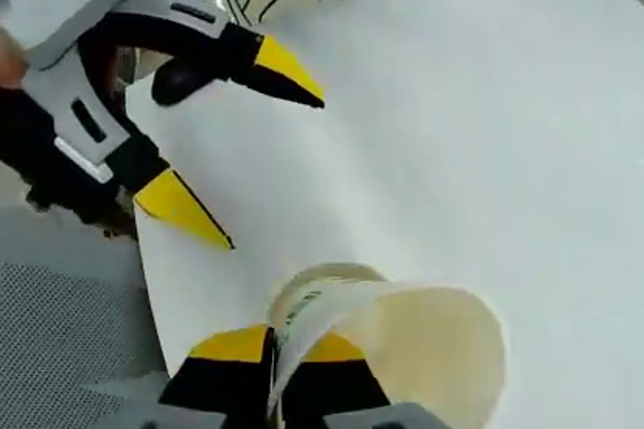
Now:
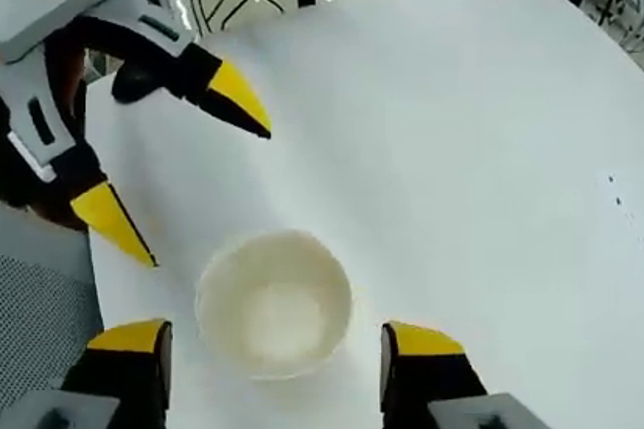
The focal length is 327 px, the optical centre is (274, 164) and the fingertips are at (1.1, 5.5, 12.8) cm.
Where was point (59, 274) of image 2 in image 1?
[109, 284]
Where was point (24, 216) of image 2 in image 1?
[71, 232]
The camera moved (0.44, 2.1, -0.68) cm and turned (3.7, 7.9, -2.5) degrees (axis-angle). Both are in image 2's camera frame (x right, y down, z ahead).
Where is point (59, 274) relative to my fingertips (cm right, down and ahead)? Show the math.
Match in image 1: (109, 284)
Lens distortion: too large to triangulate
Depth ≈ 25.5 cm
Right of the camera ≈ -20.9 cm
Down from the camera ≈ 10.7 cm
From the fingertips = (right, down, depth) - fingertips = (-20.9, 10.7, 25.5) - (1.1, 5.5, 12.8) = (-22.0, 5.2, 12.7) cm
Between the fingers? no
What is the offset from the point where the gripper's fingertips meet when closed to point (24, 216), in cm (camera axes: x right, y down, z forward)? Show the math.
Match in image 1: (71, 232)
Lens distortion: too large to triangulate
Depth ≈ 23.7 cm
Right of the camera ≈ -23.4 cm
Down from the camera ≈ 4.9 cm
From the fingertips = (right, down, depth) - fingertips = (-23.4, 4.9, 23.7) - (1.1, 5.5, 12.8) = (-24.5, -0.6, 10.9) cm
Between the fingers? no
